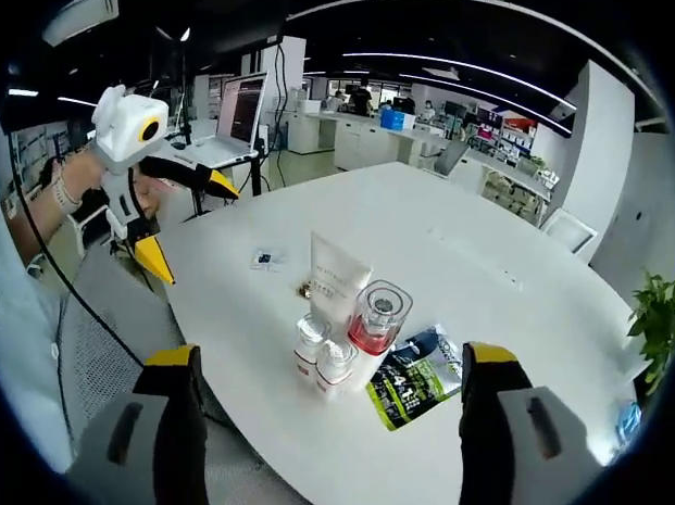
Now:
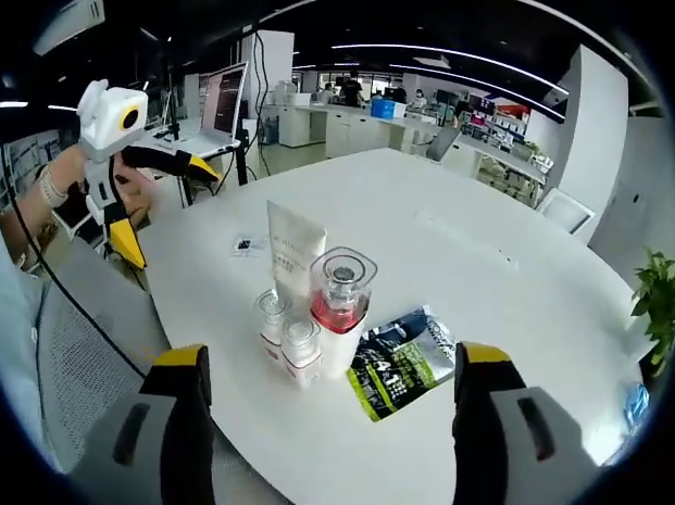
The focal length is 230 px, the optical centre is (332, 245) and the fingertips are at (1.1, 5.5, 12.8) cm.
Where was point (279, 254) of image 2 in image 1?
[320, 282]
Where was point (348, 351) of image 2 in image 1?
[373, 368]
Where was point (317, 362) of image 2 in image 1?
[348, 379]
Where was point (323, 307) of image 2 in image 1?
[360, 331]
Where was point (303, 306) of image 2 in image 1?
[342, 330]
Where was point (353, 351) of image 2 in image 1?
[376, 368]
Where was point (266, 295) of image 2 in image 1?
[307, 319]
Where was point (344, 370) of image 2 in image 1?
[364, 385]
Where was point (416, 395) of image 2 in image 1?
[428, 407]
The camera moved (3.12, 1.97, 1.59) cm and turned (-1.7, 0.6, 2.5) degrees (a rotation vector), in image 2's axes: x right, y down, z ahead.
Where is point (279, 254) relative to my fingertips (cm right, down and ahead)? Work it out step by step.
Same point in image 1: (320, 282)
Lens distortion: small
Without the rotation = (320, 282) rotated by (1.7, -0.6, -2.5) degrees = (319, 276)
Parallax in x = 319 - 279 = 40 px
Pixels from centre = 319 - 332 = -13 px
Depth = (focal length × move right - pixels from centre × move ahead) / parallax = (230 × 3.12 - (-13) × 1.59) / 40 = (717.6 - (-20.67)) / 40 = 738.27 / 40 = 18.5 cm
Right of the camera = (x - centre x) × depth / focal length = (279 - 332) × 18.5 / 230 = -4.3 cm
Down from the camera = (y - centre y) × depth / focal length = (254 - 245) × 18.5 / 230 = 0.7 cm
From the fingertips = (right, down, depth) - fingertips = (-4.3, 0.7, 18.5) - (1.1, 5.5, 12.8) = (-5.4, -4.8, 5.7) cm
Between the fingers? no
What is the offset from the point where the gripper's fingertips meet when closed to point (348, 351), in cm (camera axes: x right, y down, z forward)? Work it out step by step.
Same point in image 1: (373, 368)
Lens distortion: too large to triangulate
Estimated depth ≈ 19.1 cm
Right of the camera ≈ 1.4 cm
Down from the camera ≈ 9.6 cm
From the fingertips = (right, down, depth) - fingertips = (1.4, 9.6, 19.1) - (1.1, 5.5, 12.8) = (0.3, 4.1, 6.3) cm
Between the fingers? no
